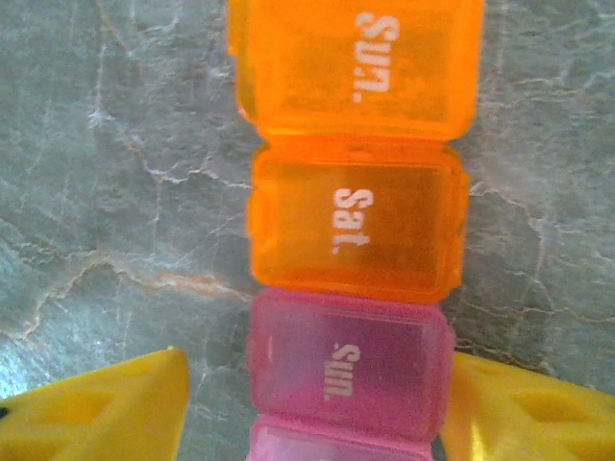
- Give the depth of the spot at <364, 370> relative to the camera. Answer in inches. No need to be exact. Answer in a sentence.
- Relative to the camera, the spot at <364, 370> sits at a depth of 3 inches.
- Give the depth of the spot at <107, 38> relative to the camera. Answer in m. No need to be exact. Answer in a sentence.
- Seen from the camera, the spot at <107, 38> lies at a depth of 0.10 metres.
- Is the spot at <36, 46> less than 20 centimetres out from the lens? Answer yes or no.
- yes
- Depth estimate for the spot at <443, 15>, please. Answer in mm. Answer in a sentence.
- From the viewpoint of this photo, the spot at <443, 15> is 60 millimetres away.
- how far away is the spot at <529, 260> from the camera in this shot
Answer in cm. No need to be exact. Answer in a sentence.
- The depth of the spot at <529, 260> is 8 centimetres.
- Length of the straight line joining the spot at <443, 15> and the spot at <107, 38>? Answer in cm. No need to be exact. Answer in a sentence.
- The direct distance between the spot at <443, 15> and the spot at <107, 38> works out to 9 centimetres.
